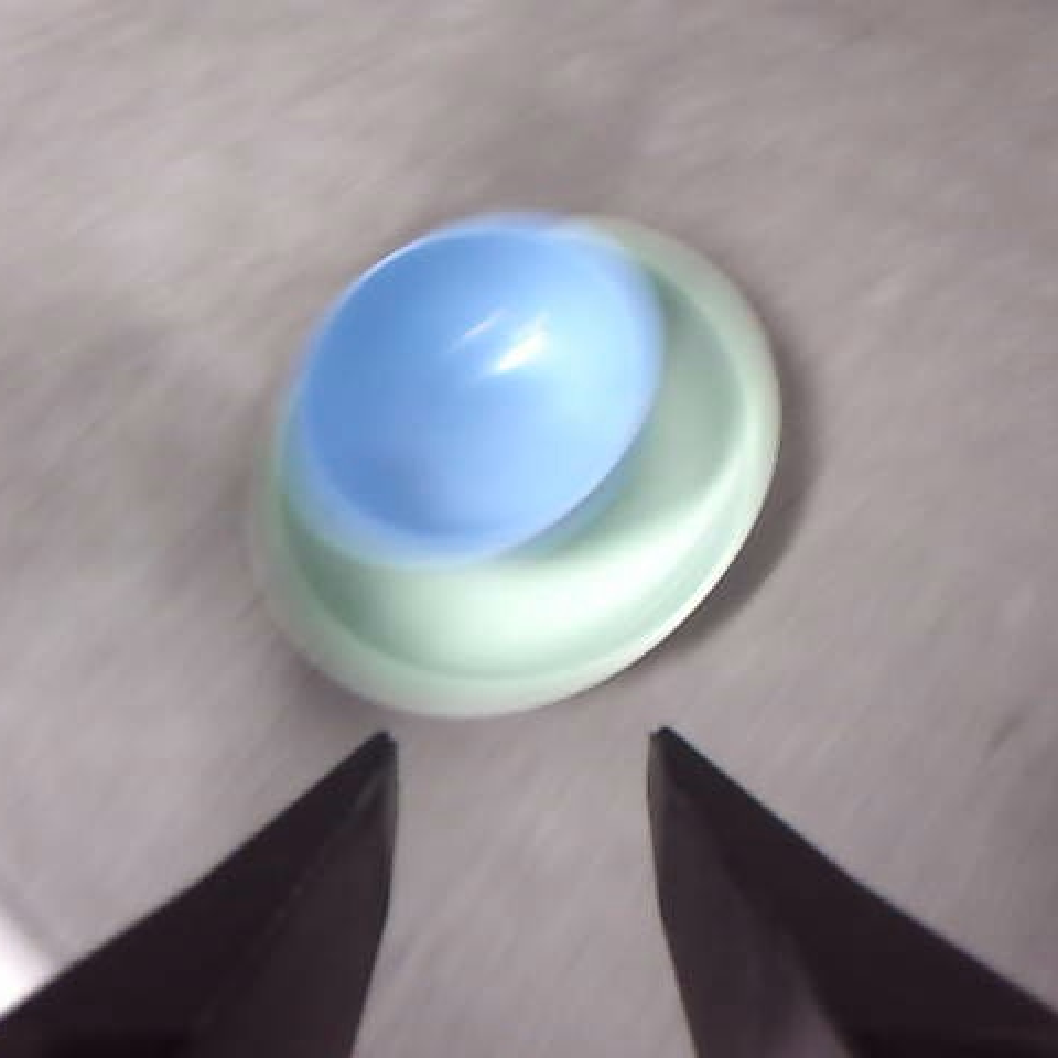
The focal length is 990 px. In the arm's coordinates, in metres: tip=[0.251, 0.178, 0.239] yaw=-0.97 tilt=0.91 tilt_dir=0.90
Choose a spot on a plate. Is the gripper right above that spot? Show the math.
Plate: at (710, 472)
Where the gripper would land: (769, 934)
Offset right in the picture ≈ -0.001 m
Offset up in the picture ≈ 0.154 m
Picture right, in the arm's axes = (cos(yaw), sin(yaw)) = (cos(-0.97), sin(-0.97)) = (0.565, -0.825)
Picture up, in the arm's axes = (-sin(yaw), cos(yaw)) = (0.825, 0.565)
Move = offset right × picture right + offset up × picture up = -0.001 × (0.565, -0.825) + 0.154 × (0.825, 0.565) = (0.126, 0.088) m
Goal = tip + move = (0.251, 0.178) + (0.126, 0.088) = (0.377, 0.266) m
Distance to move = √(0.126² + 0.088²) = 0.154 m
Lined up (within 0.02 m)? 0.154 ≥ 0.02, so no
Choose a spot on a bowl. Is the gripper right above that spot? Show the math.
Bowl: at (481, 386)
Where the gripper would land: (769, 934)
Offset right in the picture ≈ -0.089 m
Offset up in the picture ≈ 0.206 m
Picture right, in the arm's axes = (cos(yaw), sin(yaw)) = (cos(-0.97), sin(-0.97)) = (0.565, -0.825)
Picture up, in the arm's axes = (-sin(yaw), cos(yaw)) = (0.825, 0.565)
Move = offset right × picture right + offset up × picture up = -0.089 × (0.565, -0.825) + 0.206 × (0.825, 0.565) = (0.120, 0.190) m
Goal = tip + move = (0.251, 0.178) + (0.120, 0.190) = (0.371, 0.368) m
Distance to move = √(0.120² + 0.190²) = 0.225 m
Lined up (within 0.02 m)? 0.225 ≥ 0.02, so no
